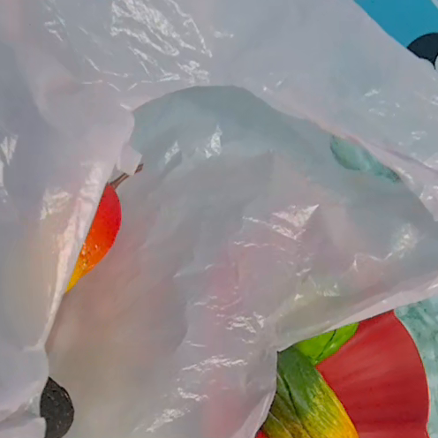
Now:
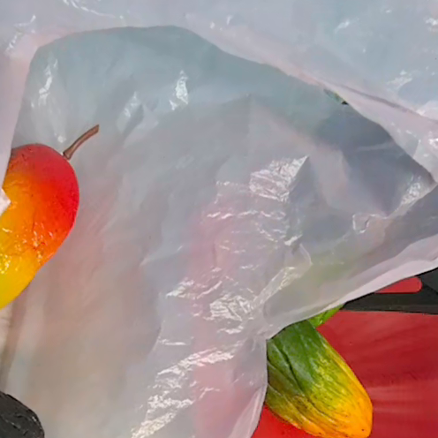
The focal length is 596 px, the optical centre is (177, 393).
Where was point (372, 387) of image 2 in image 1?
[360, 429]
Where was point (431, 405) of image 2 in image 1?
out of view
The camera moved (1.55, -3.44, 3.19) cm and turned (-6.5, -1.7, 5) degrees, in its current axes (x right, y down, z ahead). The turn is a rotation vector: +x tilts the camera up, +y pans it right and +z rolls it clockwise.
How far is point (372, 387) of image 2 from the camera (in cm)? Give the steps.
Same point in image 1: (360, 429)
Lens distortion: small
Corrected for the turn = (360, 429) rotated by (6.5, 1.7, -5) degrees = (379, 344)
Disparity in y = 344 - 387 = -43 px
Pixels from centre = 344 - 393 = -49 px
Depth = (focal length · move down - pixels from centre · move ahead) / disparity = (596 · (-3.44) - (-49) · 3.19) / (-43) = (-2050.24 - (-156.31)) / (-43) = -1893.93 / (-43) = 44.0 cm
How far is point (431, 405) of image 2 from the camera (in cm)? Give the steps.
Same point in image 1: out of view, so can't triangulate
Depth by eye ≈ 43.0 cm
